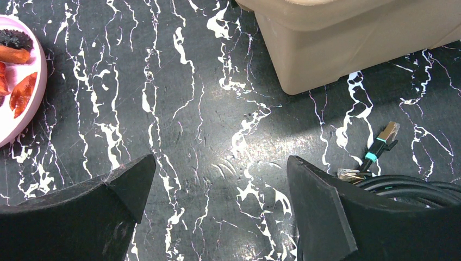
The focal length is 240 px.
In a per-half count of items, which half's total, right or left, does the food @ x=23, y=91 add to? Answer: left
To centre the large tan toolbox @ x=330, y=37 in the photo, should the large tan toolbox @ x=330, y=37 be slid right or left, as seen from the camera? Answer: left
